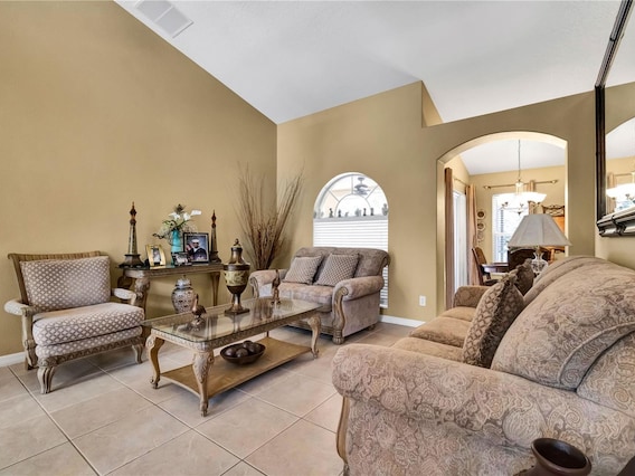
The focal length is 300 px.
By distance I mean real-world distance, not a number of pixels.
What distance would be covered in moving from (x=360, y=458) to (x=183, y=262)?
3222 millimetres

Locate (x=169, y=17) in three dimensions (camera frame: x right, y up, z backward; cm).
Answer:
(-166, 249, -352)

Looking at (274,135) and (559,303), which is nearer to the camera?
(559,303)

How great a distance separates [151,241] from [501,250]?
6.37 metres

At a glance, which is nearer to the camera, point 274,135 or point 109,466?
point 109,466

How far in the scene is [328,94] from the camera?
14.2ft

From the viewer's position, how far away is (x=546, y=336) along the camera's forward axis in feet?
2.86

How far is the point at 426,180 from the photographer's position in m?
3.70

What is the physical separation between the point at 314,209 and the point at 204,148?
5.92ft

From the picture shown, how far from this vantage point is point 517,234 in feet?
8.44

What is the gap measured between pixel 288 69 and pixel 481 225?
4985 mm

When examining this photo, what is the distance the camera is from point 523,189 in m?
5.84

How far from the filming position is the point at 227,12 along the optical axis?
131 inches

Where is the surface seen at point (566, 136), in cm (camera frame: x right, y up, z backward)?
(242, 98, -284)

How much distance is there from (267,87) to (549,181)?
5414 millimetres

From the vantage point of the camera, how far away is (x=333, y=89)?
421 cm

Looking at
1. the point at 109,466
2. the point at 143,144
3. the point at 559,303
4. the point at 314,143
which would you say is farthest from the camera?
the point at 314,143

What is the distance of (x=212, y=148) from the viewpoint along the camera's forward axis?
4455 millimetres

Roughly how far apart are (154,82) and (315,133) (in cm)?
220

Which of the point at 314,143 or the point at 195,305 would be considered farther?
the point at 314,143

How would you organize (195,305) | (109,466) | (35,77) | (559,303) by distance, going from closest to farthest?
(559,303), (109,466), (195,305), (35,77)

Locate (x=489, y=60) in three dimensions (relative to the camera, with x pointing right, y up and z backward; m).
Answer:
(1.83, 1.88, -3.14)

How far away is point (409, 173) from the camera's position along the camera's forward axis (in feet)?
12.6
